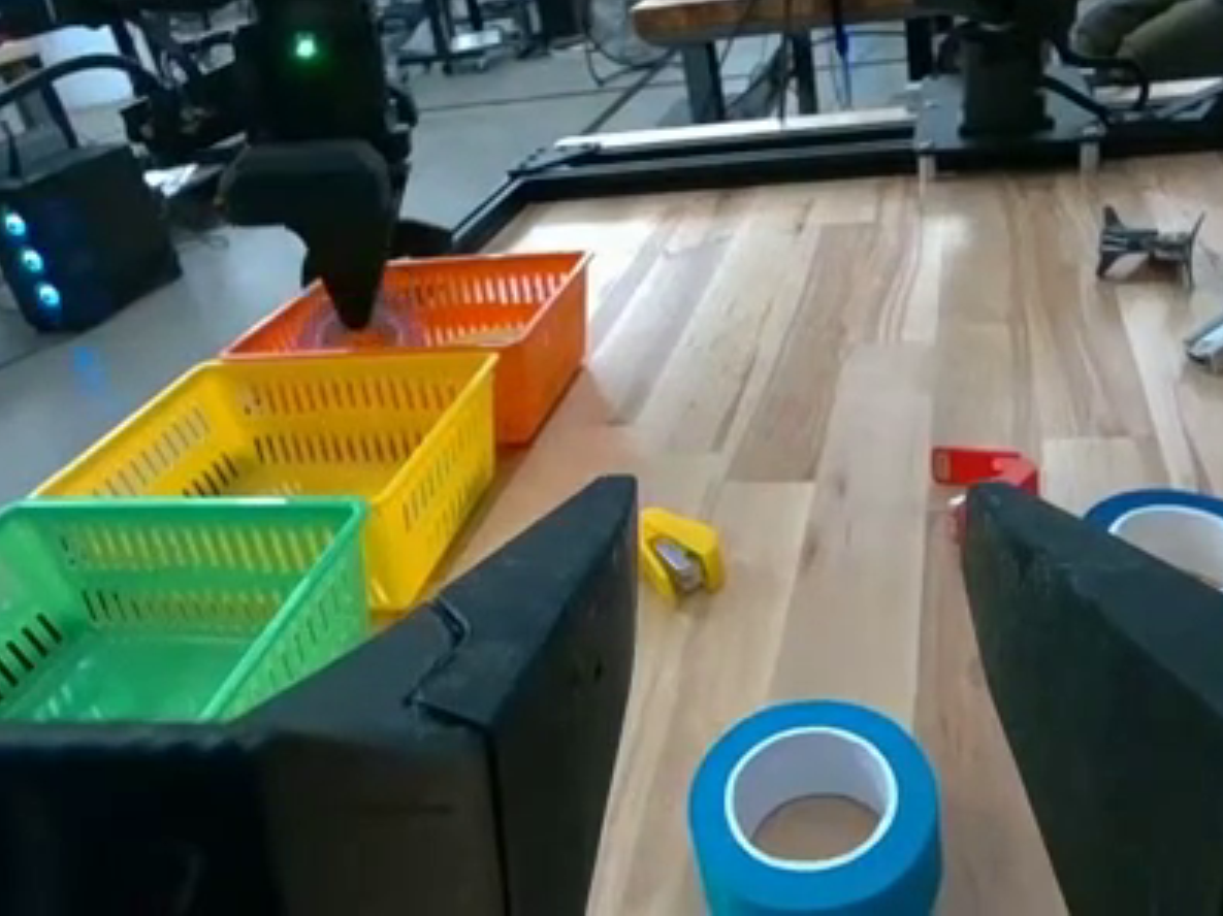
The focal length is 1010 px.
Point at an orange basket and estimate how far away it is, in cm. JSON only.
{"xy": [490, 301], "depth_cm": 53.7}
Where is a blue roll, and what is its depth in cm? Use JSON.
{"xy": [818, 747], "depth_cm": 26.2}
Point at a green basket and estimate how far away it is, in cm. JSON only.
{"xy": [143, 608], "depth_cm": 36.8}
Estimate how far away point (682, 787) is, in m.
0.285
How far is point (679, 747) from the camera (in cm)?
29.7
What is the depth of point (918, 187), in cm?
70.2
